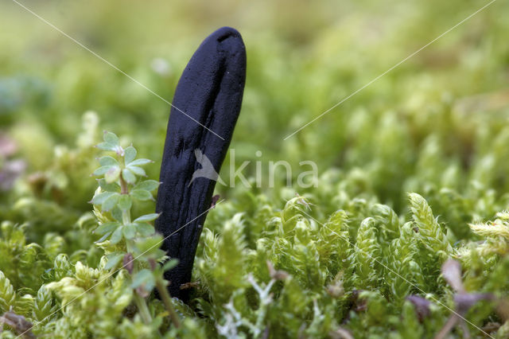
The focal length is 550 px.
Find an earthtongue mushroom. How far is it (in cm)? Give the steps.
Location: (198, 146)
Opposite edges: (172, 294), (224, 27)
Span in the image = √((224 - 172)² + (294 - 27)²) = 272 px
Real span ≈ 4.2 cm
Distance = focal length × real span / span in the image = 550 × 4.2 / 272 = 8.5 cm
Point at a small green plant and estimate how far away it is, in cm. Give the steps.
Location: (129, 228)
Opposite edges: (105, 131), (151, 321)
Span in the image = √((151 - 105)² + (321 - 131)²) = 195 px
Real span ≈ 2.9 cm
Distance = focal length × real span / span in the image = 550 × 2.9 / 195 = 8.2 cm
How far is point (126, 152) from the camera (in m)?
0.084
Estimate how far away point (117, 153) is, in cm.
8.3
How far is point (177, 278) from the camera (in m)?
0.087
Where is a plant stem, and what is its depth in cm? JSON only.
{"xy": [168, 302], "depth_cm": 7.5}
